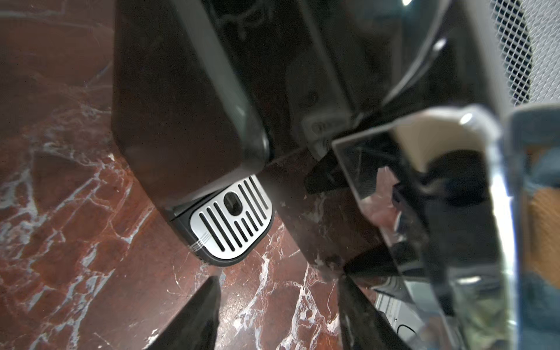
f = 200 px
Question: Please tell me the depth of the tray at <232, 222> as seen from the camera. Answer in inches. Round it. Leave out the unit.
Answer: 9

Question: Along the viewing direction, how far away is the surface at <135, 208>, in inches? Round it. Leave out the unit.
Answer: 8

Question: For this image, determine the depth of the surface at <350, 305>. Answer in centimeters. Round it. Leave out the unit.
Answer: 8

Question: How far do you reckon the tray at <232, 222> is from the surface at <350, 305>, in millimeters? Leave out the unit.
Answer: 170

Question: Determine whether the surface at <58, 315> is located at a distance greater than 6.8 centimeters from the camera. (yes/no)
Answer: Yes.

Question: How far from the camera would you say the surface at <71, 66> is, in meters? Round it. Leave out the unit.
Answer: 0.18

